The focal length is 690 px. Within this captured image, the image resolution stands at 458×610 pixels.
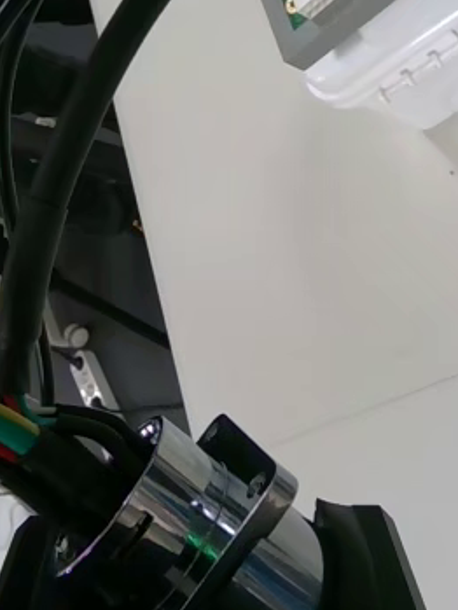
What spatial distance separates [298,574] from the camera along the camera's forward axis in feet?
0.299

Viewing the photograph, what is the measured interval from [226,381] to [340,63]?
26.0 cm

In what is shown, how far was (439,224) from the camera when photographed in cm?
40.3

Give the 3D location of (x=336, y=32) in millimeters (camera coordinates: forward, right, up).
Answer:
(291, 48, 121)

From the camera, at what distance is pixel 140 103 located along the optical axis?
599mm

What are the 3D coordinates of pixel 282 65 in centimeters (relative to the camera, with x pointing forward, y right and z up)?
(48.9, 3.9, 17.7)

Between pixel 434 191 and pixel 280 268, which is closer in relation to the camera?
pixel 434 191

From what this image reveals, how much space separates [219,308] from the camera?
52.0cm

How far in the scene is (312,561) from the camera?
93 millimetres

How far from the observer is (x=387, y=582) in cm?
8.8

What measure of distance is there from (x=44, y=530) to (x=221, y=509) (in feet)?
0.078

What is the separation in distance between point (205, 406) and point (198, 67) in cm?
27.3

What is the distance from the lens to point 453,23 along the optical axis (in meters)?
0.304

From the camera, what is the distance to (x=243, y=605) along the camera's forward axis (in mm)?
88

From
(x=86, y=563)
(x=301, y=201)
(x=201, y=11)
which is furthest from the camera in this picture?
(x=201, y=11)

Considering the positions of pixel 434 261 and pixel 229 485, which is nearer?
pixel 229 485

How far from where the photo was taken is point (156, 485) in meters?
0.088

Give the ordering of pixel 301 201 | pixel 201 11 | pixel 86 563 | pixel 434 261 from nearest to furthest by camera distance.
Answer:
pixel 86 563
pixel 434 261
pixel 301 201
pixel 201 11

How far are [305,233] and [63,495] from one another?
393 mm

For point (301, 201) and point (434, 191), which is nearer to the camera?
point (434, 191)

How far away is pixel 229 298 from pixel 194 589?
0.429 meters

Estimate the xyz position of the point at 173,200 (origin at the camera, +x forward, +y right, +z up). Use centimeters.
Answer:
(56.3, -4.6, 8.8)

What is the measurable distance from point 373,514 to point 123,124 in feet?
1.860
